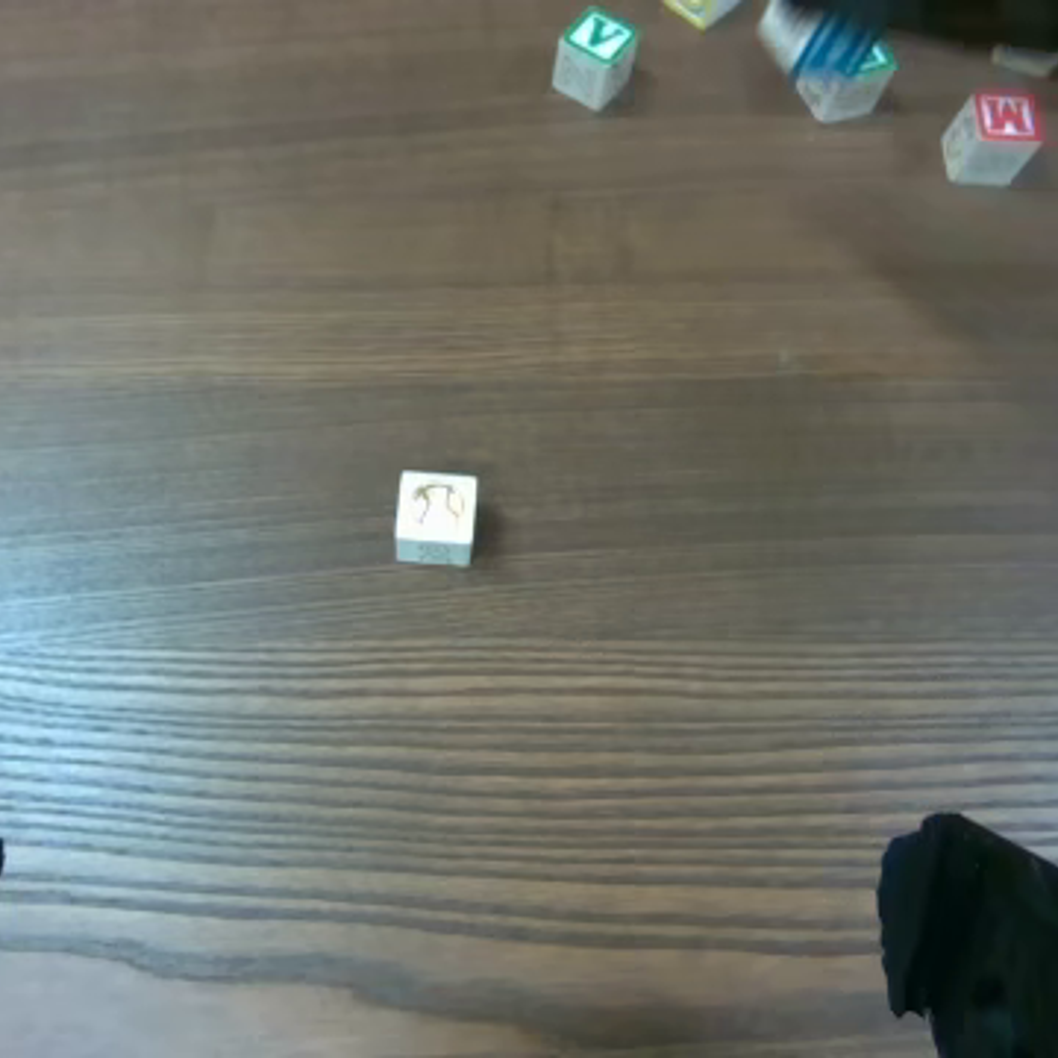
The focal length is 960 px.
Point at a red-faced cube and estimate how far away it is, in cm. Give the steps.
Location: (991, 136)
Endpoints: (993, 92), (993, 183)
Size in pixels = 183 - 92 = 91 px
Physical size ≈ 4.2 cm
Distance = focal length × physical size / size in pixels = 960 × 4.2 / 91 = 44.3 cm
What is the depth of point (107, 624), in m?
0.388
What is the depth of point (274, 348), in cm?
43.3
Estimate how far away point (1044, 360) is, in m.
0.438
